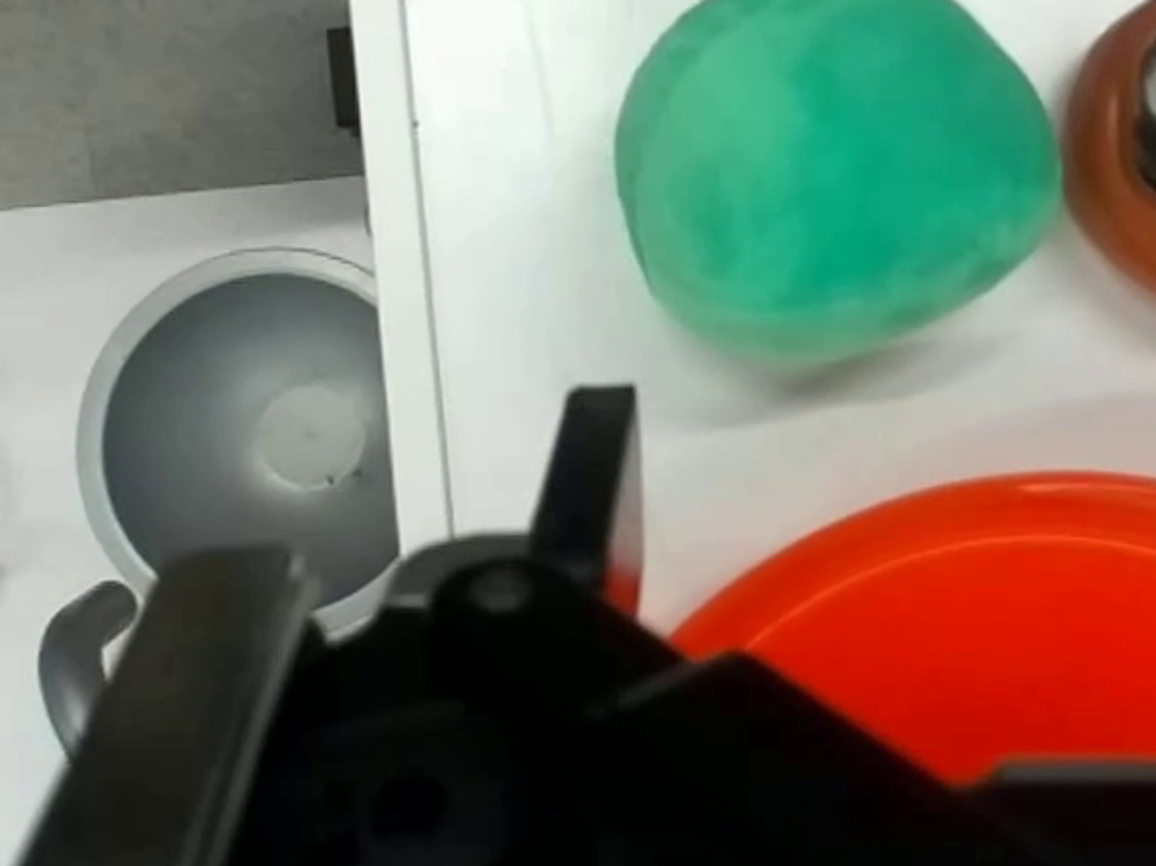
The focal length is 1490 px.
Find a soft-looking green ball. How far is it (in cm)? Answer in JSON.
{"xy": [834, 155], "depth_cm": 20.7}
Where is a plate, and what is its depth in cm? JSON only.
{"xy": [1108, 625], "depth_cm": 25.6}
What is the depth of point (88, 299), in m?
0.640
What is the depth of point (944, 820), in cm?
8.5
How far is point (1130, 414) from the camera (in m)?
0.266
